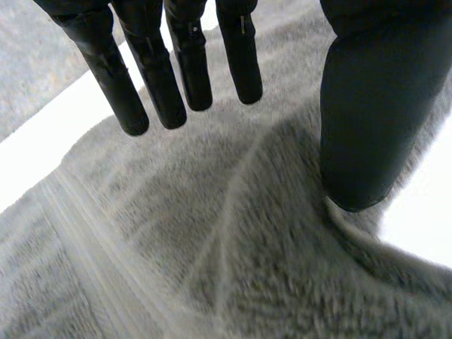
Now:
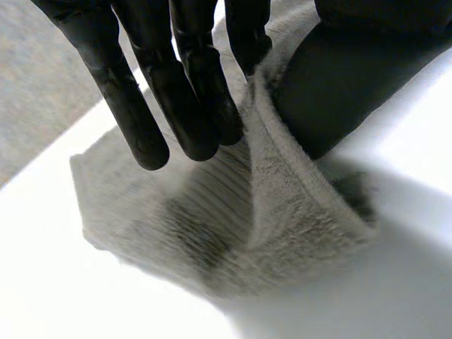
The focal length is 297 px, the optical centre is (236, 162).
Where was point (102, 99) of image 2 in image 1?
[18, 128]
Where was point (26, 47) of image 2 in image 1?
out of view
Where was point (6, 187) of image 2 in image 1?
out of view
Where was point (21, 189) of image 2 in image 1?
out of view
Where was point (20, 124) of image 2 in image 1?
out of view
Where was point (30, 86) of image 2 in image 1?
out of view
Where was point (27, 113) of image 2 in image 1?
out of view
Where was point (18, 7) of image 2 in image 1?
out of view
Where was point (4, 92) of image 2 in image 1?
out of view
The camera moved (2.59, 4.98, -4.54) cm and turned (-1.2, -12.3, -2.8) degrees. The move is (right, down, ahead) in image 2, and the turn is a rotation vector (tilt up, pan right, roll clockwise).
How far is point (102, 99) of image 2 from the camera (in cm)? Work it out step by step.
Same point in image 1: (18, 128)
Lens distortion: small
Without the rotation = (18, 128) rotated by (1.2, 12.3, 2.8) degrees = (105, 118)
Shift in y = 118 − 99 = 19 px
Pixels from centre = 118 − 162 = -44 px
Depth = (focal length × move down − pixels from centre × move ahead) / shift = (297 × 4.98 − (-44) × (-4.54)) / 19 = (1479.06 − 199.76) / 19 = 1279.3 / 19 = 67.3 cm
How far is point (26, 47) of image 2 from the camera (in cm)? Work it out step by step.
Same point in image 1: out of view, so can't triangulate
Depth by eye ≈ 57.9 cm
